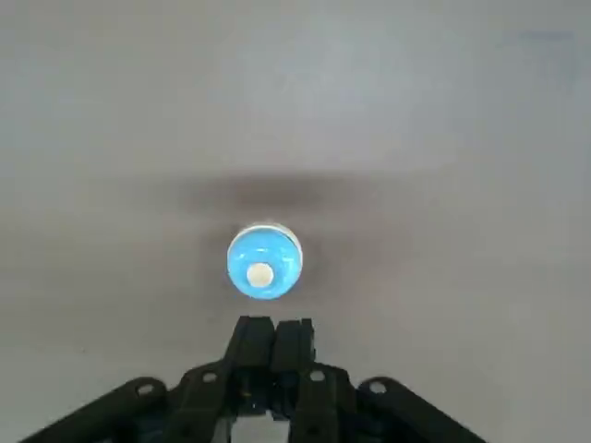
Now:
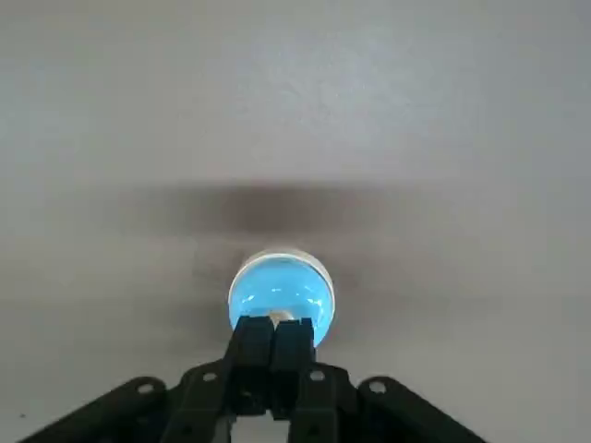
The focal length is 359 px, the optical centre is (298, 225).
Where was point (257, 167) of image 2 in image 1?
[249, 165]
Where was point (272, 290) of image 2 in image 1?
[258, 250]
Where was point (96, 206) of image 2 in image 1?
[134, 191]
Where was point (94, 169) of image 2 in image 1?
[133, 165]
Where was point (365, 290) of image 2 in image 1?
[326, 253]
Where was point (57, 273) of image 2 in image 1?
[106, 239]
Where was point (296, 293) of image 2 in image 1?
[277, 253]
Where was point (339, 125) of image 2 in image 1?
[307, 136]
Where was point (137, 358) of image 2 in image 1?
[162, 302]
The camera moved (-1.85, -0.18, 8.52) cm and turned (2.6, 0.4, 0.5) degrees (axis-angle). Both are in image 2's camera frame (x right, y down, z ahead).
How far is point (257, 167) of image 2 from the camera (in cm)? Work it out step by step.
Match in image 1: (249, 165)
Lens distortion: small
With the camera's turn undone = (249, 165) rotated by (-2.6, -0.4, -0.5) degrees = (246, 182)
Shift in y = 182 - 167 = 15 px
Pixels from centre = 182 - 225 = -43 px
Depth = (focal length · move down - pixels from centre · move ahead) / shift = (359 · (-0.18) - (-43) · 8.52) / 15 = (-64.62 - (-366.36)) / 15 = 301.74 / 15 = 20.1 cm
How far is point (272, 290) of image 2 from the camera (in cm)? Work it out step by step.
Match in image 1: (258, 250)
Lens distortion: small
With the camera's turn undone = (258, 250) rotated by (-2.6, -0.4, -0.5) degrees = (256, 267)
Shift in y = 267 - 290 = -23 px
Pixels from centre = 267 - 225 = 42 px
Depth = (focal length · move down - pixels from centre · move ahead) / shift = (359 · (-0.18) - 42 · 8.52) / (-23) = (-64.62 - 357.84) / (-23) = -422.46 / (-23) = 18.4 cm
